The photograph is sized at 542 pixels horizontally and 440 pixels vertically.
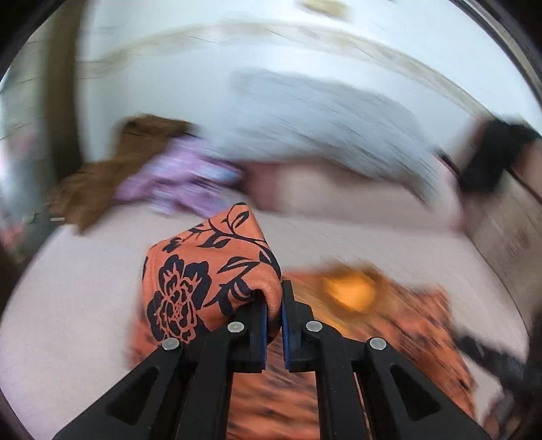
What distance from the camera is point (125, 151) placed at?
0.58 meters

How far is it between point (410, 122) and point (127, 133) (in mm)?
996

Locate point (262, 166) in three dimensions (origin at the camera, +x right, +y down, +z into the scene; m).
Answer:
(-0.021, -0.167, 0.502)

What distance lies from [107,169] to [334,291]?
2.073ft

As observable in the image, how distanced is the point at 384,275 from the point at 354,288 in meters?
0.10

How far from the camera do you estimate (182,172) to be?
1.345 ft

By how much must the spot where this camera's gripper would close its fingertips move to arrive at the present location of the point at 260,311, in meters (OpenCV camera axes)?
(-0.004, 0.001, -0.040)

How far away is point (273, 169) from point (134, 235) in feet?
1.20

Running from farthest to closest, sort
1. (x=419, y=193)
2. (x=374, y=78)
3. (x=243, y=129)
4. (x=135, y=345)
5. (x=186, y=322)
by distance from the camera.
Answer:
(x=374, y=78) → (x=419, y=193) → (x=243, y=129) → (x=135, y=345) → (x=186, y=322)

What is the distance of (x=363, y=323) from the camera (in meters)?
0.29

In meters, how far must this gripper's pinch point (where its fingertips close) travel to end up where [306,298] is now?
0.21

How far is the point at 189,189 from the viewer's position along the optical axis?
423 millimetres

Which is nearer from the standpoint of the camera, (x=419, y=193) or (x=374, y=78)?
(x=419, y=193)

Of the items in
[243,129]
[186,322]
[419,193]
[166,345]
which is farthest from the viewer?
[419,193]

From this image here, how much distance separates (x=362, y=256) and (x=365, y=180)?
0.655 ft

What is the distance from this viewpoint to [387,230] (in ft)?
1.76

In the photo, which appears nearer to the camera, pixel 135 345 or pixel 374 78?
pixel 135 345

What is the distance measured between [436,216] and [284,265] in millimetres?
553

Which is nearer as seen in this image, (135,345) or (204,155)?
(135,345)

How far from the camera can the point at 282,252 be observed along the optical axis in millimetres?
421

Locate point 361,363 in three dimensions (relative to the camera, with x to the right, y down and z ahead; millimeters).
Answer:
(34, 50, 62)

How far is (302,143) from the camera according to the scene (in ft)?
1.35

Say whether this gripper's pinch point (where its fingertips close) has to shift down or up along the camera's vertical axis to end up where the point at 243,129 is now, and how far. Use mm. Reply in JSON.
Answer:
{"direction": "up", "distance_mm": 257}

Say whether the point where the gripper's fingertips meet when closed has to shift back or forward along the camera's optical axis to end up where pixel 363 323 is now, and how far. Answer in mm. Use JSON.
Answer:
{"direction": "forward", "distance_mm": 159}

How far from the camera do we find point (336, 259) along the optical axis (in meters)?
0.42

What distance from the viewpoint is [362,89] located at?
0.57m

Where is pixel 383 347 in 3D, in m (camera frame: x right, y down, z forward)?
(0.042, 0.043, 0.061)
